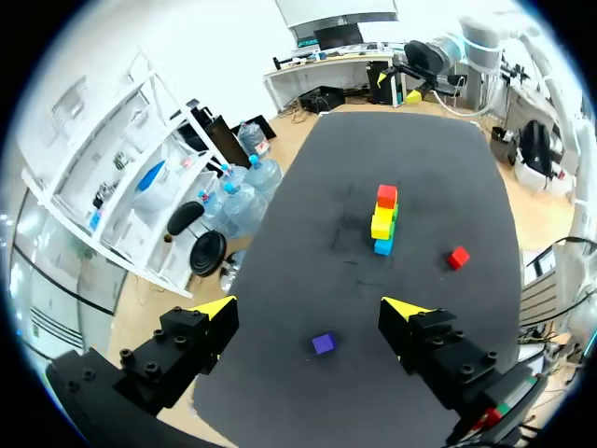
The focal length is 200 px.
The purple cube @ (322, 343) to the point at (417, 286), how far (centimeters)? 20.5 centimeters
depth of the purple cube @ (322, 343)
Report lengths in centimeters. 29.7 centimeters
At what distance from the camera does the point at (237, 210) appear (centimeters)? 120.9 centimeters
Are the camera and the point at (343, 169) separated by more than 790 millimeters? No
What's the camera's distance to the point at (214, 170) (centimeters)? 161.0 centimeters
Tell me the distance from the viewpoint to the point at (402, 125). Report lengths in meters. 0.577 meters
